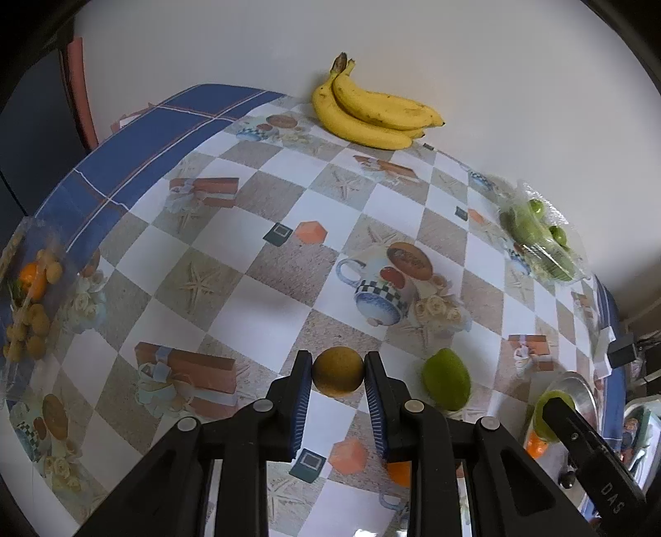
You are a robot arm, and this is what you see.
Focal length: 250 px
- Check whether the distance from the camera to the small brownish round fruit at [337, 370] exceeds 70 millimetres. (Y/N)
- Y
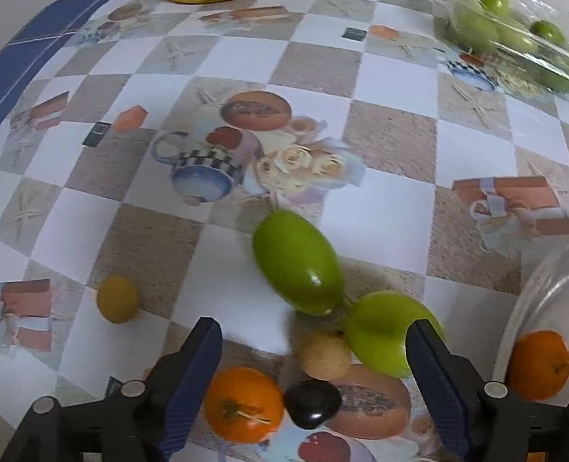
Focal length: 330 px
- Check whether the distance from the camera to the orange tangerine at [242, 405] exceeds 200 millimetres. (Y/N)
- N
